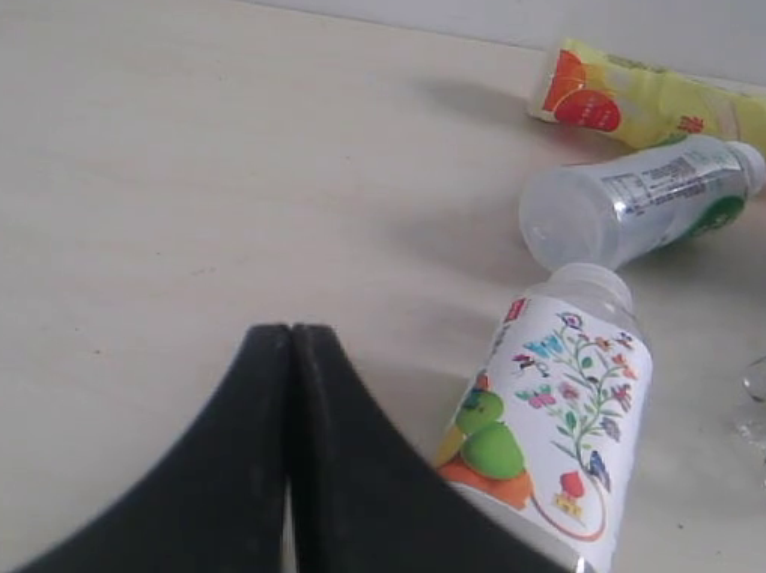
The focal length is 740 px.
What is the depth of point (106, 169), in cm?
43.4
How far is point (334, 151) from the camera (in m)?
0.489
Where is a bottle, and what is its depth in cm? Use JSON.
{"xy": [541, 438], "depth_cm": 25.0}
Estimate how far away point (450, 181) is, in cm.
48.4
